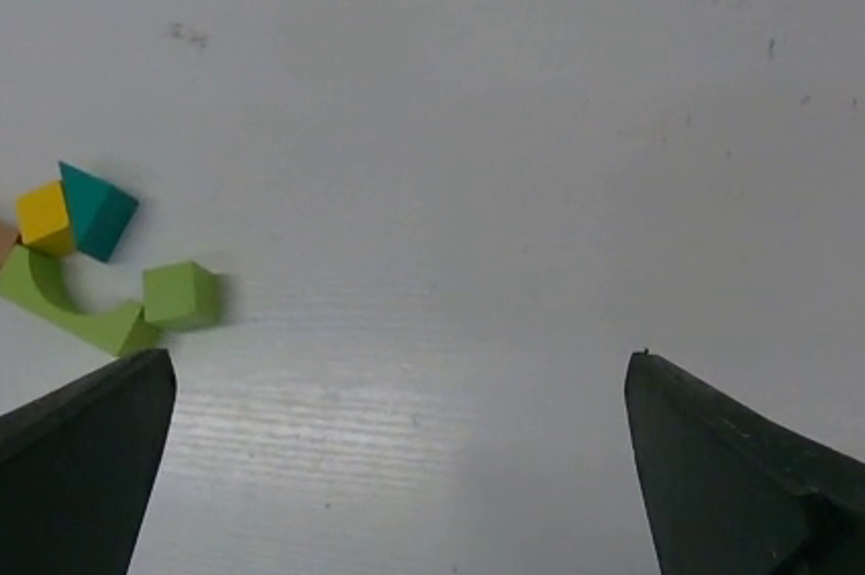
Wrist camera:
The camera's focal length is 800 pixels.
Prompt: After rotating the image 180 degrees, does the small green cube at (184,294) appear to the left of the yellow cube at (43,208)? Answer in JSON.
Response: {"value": "yes"}

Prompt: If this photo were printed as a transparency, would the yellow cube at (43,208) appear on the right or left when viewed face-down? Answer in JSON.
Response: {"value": "right"}

